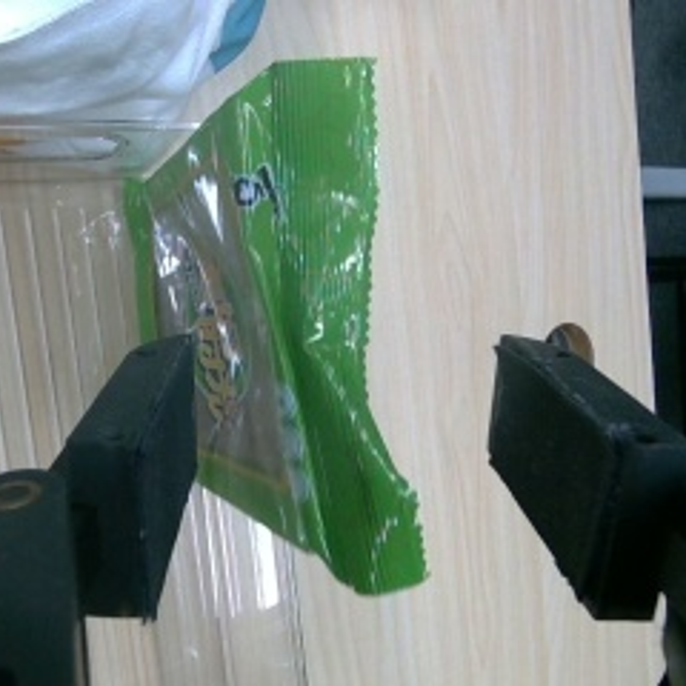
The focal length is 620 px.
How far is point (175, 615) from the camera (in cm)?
27.0
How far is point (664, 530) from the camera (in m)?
0.073
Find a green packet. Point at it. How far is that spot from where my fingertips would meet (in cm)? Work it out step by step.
Where the fingertips would meet: at (339, 390), depth ≈ 11.2 cm
Green packet: at (252, 212), depth ≈ 13.4 cm
Ahead = object depth − fingertip depth = 13.4 − 11.2 = 2.2 cm
Right of the fingertips ≈ -1.7 cm
Down from the fingertips ≈ -3.7 cm
Distance = √(ahead² + right² + down²) = √(2.2² + (-1.7)² + (-3.7)²) = 4.6 cm
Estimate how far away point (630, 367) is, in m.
0.408
